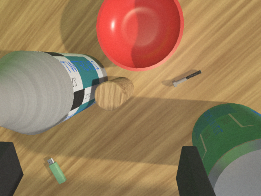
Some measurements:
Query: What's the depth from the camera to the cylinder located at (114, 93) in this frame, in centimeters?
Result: 19.0 cm
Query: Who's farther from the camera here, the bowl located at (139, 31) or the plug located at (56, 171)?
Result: the plug
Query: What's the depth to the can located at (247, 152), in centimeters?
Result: 12.4 cm
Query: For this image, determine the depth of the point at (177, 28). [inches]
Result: 8.2 in
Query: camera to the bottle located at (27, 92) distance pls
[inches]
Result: 5.1 in
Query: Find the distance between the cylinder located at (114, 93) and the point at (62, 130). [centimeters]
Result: 11.4 cm
